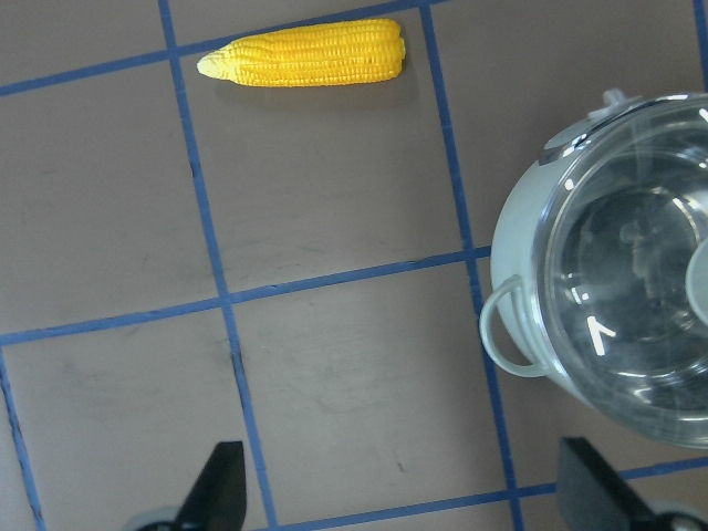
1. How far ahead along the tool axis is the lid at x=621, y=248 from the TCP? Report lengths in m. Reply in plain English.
Roughly 0.284 m.
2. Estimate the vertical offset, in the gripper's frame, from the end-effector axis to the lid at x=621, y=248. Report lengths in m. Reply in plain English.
The gripper's vertical error to the lid at x=621, y=248, expressed in its own frame, is 0.044 m up.
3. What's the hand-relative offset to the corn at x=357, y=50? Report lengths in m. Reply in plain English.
I'd say 0.012 m to the left, 0.213 m up and 0.300 m forward.
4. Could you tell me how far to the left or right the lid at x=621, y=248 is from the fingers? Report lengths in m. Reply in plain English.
Looks like 0.214 m to the right.
